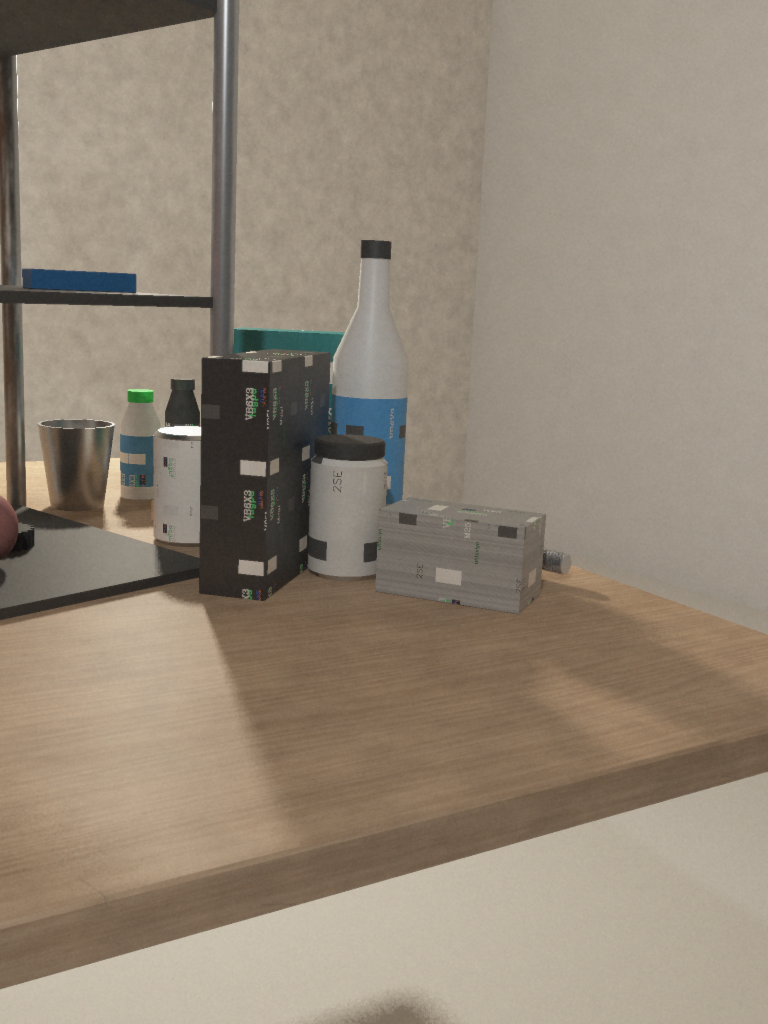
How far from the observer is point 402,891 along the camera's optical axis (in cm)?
196.0

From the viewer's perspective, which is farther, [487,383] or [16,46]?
[487,383]

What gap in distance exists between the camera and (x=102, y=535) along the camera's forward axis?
3.455ft

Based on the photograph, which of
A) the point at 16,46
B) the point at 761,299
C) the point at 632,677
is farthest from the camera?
the point at 761,299

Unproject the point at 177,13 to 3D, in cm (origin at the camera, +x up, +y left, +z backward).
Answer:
(40.4, 16.7, -87.9)

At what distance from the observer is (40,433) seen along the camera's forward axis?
3.894ft

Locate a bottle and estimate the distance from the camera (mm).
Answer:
(138, 445), 1264 mm

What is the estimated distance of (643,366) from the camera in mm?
4204

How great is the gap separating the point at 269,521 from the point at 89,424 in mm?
449

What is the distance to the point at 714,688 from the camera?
735 mm

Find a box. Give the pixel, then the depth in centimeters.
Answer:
(460,554), 89.6 centimeters

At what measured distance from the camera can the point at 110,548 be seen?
3.294ft

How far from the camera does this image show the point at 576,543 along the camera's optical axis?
179.64 inches

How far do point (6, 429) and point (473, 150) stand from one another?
3987 mm

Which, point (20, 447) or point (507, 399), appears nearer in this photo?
point (20, 447)

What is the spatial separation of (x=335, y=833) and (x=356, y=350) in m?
0.62

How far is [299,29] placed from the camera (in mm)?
4141

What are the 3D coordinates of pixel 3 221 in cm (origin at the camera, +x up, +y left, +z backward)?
(29.7, 38.9, -111.0)

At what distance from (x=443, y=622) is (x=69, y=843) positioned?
41.1 cm
